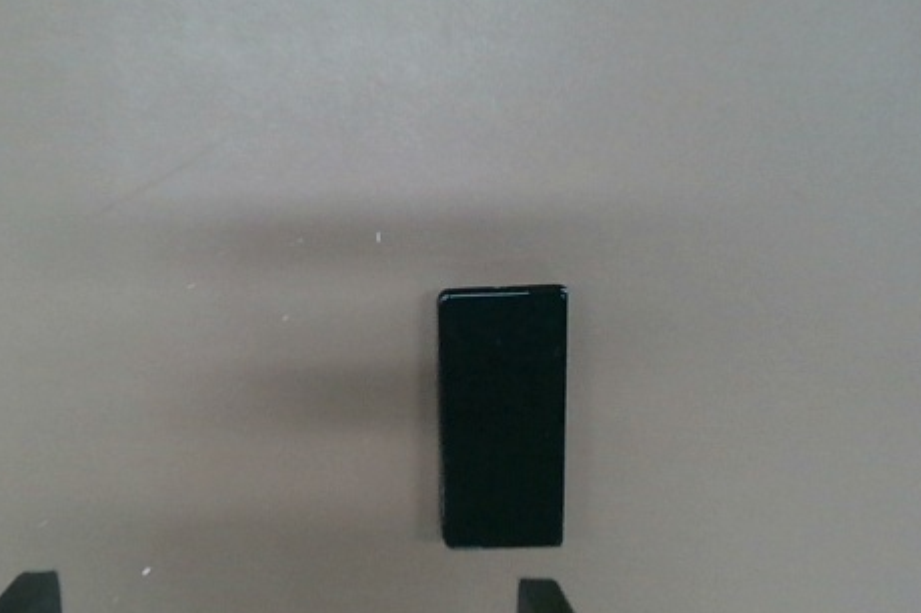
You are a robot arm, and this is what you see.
<question>Edge to edge, how wide is the phone? No need to be exact. Answer in a sentence.</question>
<answer>The phone measures 7 centimetres across.</answer>
<question>What size is the phone along its longest edge? No need to be exact. Answer in a sentence.</question>
<answer>In the real world, the longest dimension of the phone is about 16 centimetres.</answer>
